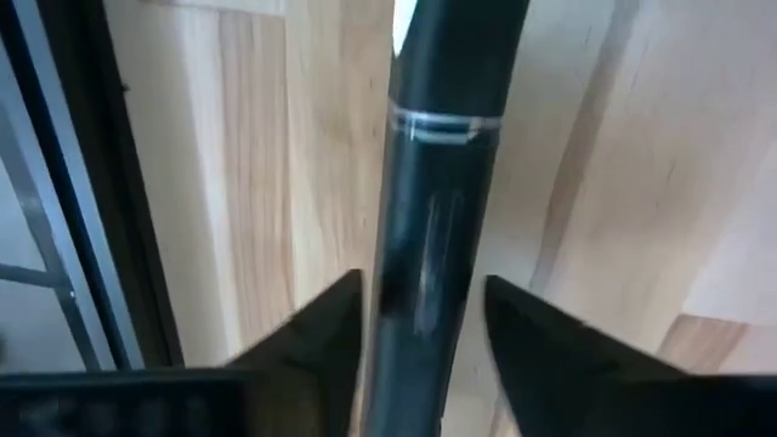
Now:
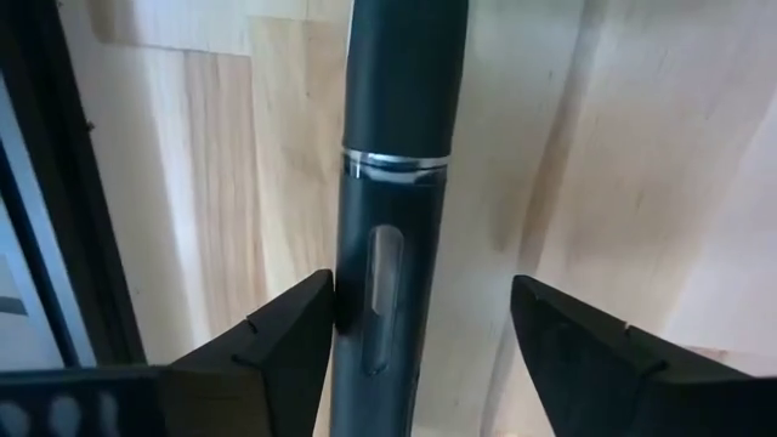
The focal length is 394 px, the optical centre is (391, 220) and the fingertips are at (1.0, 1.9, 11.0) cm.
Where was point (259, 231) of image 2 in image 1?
[288, 193]
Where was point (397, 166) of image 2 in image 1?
[451, 127]
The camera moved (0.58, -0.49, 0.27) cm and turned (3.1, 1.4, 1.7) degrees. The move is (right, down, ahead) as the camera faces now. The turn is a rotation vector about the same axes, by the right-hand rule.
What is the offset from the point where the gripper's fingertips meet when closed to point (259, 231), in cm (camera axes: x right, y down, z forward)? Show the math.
Same point in image 1: (288, 193)
Lens distortion: small
Corrected for the turn = (288, 193) rotated by (-3.1, -1.4, -1.7) degrees = (277, 217)
Parallax in x = 277 - 259 = 18 px
Pixels from centre = 277 - 391 = -114 px
Depth = (focal length * move right - pixels from centre * move ahead) / parallax = (394 * 0.58 - (-114) * 0.27) / 18 = (228.52 - (-30.78)) / 18 = 259.3 / 18 = 14.4 cm
Right of the camera = (x - centre x) * depth / focal length = (259 - 391) * 14.4 / 394 = -4.8 cm
Down from the camera = (y - centre y) * depth / focal length = (231 - 220) * 14.4 / 394 = 0.4 cm
Offset = (right, down, depth) - fingertips = (-4.8, 0.4, 14.4) - (1.0, 1.9, 11.0) = (-5.8, -1.5, 3.4) cm
Between the fingers? no
